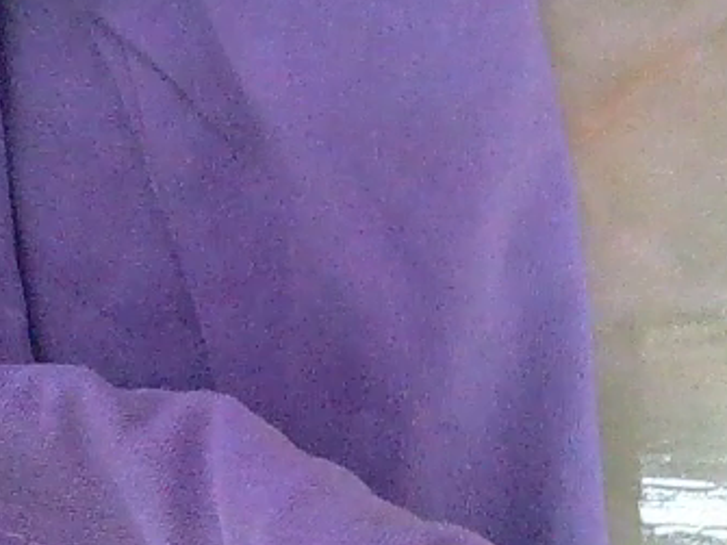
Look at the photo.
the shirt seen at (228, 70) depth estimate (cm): 14.1
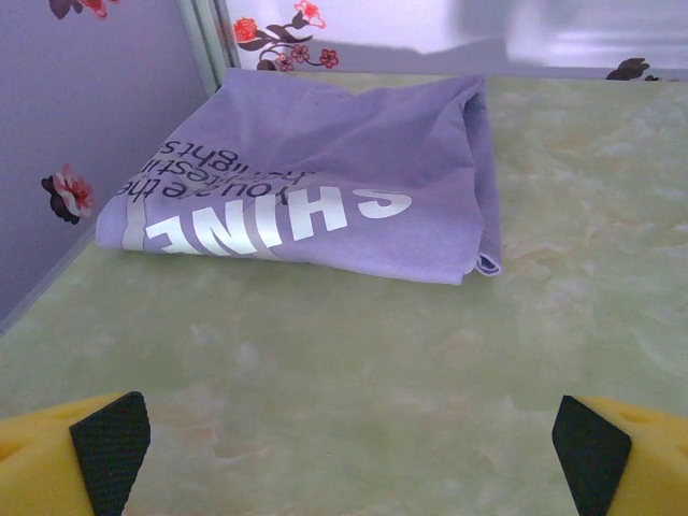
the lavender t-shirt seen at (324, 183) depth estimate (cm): 22.4
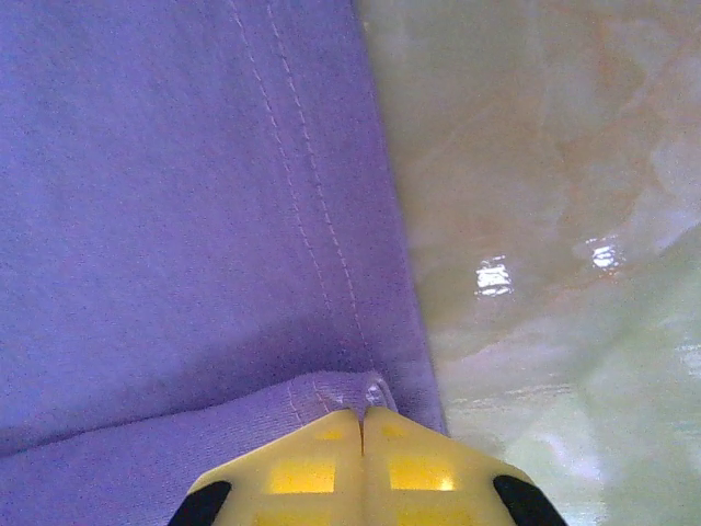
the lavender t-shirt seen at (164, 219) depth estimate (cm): 10.1
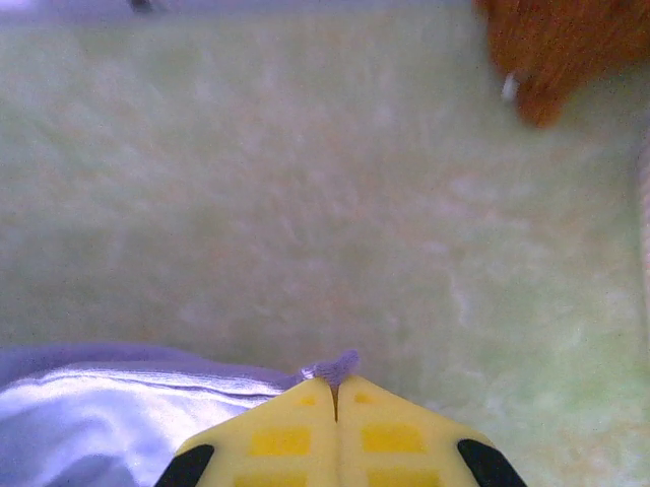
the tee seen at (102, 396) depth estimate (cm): 27.9
